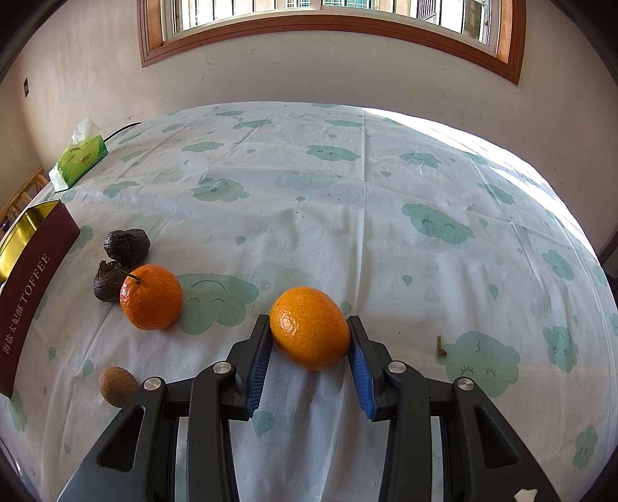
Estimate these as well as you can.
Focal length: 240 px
**Question:** point (339, 161) vs point (265, 460), which is further away
Return JSON.
**Answer:** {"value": "point (339, 161)"}

**Question:** I want to know how far point (323, 279) is from point (130, 148). Measure in mm. Return JSON.
**Answer:** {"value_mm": 478}

**Question:** What depth does the camera see point (148, 268) at in mm? Return JSON.
**Answer:** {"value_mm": 113}

**Question:** Depth difference? point (309, 61) vs. point (130, 148). Measure in mm. Return JSON.
**Answer:** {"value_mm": 253}

